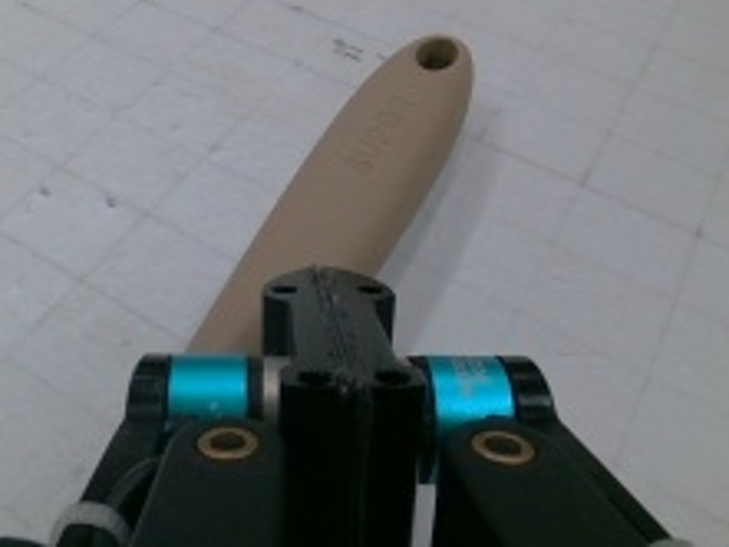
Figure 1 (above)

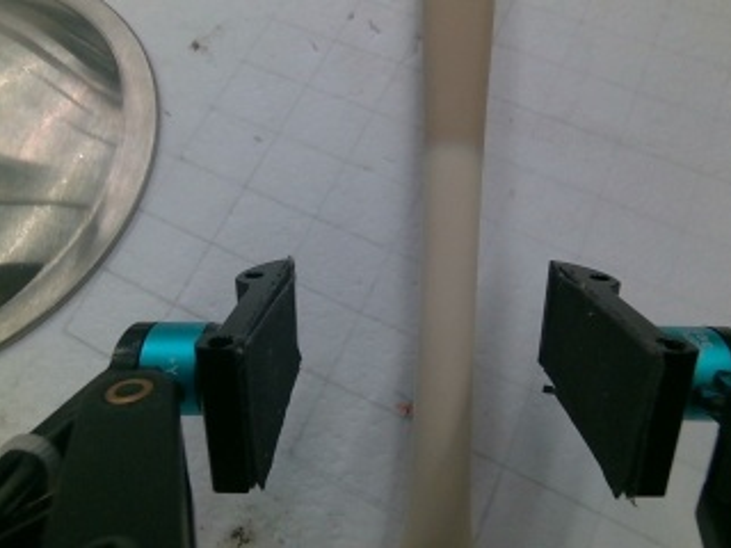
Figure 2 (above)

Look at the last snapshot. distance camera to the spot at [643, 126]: 15 cm
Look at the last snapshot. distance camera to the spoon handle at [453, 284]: 13 cm
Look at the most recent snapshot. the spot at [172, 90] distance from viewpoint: 16 cm
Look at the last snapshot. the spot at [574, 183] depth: 14 cm
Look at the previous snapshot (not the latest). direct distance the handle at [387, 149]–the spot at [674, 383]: 7 cm
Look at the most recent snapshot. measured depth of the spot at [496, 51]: 16 cm
